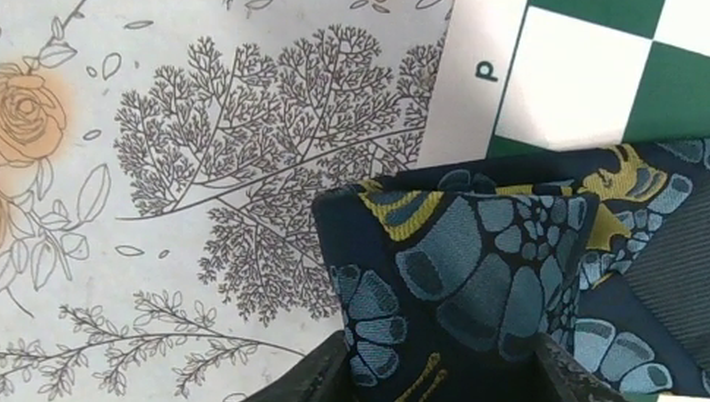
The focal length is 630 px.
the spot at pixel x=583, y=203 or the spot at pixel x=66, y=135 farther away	spot at pixel x=66, y=135
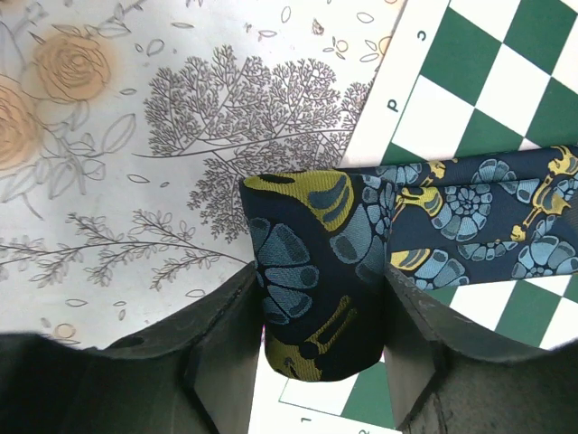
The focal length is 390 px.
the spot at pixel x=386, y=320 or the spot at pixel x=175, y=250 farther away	spot at pixel x=175, y=250
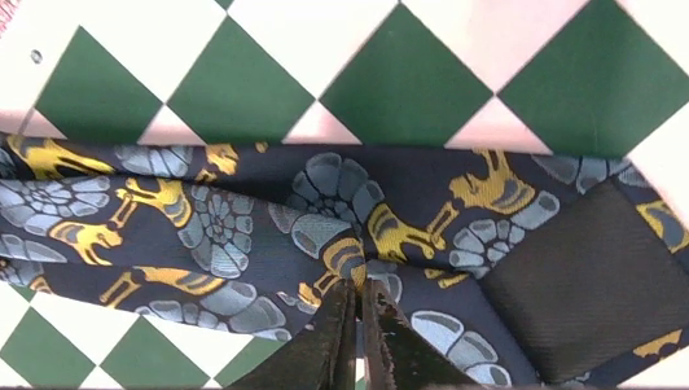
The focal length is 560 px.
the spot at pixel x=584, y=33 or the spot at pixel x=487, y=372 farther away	spot at pixel x=487, y=372
